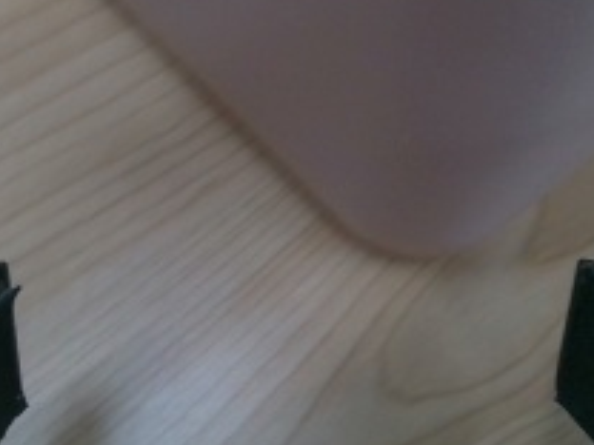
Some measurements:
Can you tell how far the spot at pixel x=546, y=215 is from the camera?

15.0 centimeters

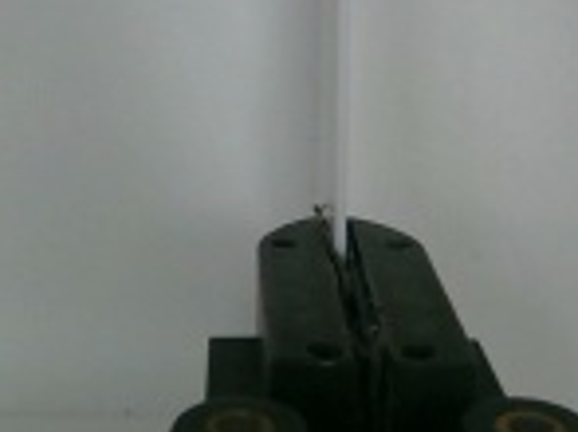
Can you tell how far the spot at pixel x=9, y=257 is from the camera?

15.1 centimeters

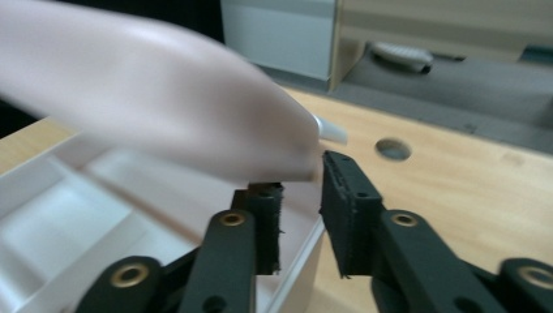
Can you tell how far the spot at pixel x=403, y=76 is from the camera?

171.2 centimeters

